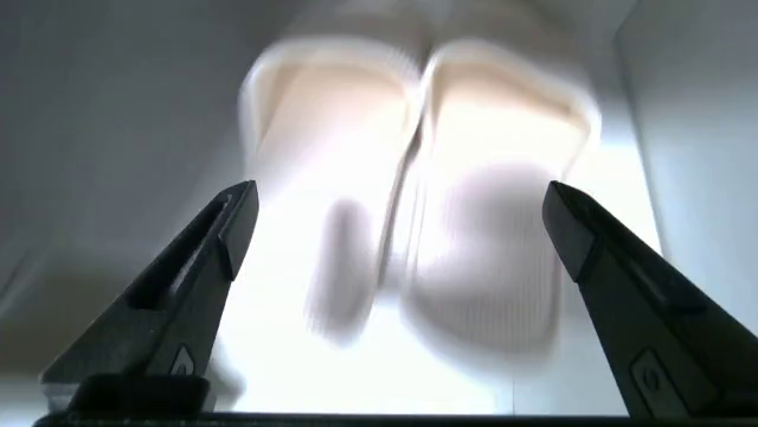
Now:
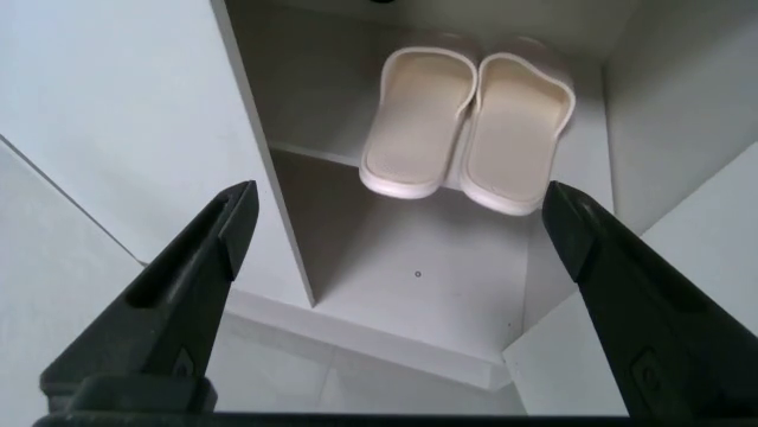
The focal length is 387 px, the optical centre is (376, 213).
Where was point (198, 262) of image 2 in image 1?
on the gripper
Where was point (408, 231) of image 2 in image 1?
hidden
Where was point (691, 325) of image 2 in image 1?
on the gripper
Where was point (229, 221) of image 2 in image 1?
on the gripper
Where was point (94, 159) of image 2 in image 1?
out of view
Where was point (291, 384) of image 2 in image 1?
out of view
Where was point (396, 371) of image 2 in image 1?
out of view
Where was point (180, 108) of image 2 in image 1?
out of view
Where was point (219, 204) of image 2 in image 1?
on the gripper
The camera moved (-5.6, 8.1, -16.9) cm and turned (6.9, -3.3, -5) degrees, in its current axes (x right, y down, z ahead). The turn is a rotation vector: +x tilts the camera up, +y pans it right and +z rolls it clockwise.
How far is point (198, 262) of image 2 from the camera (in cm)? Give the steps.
In image 1: it moves with the camera, so can't triangulate
Depth by eye ≈ 8.9 cm
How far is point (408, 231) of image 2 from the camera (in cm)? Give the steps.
In image 1: hidden, so can't triangulate
Depth by eye ≈ 57.6 cm
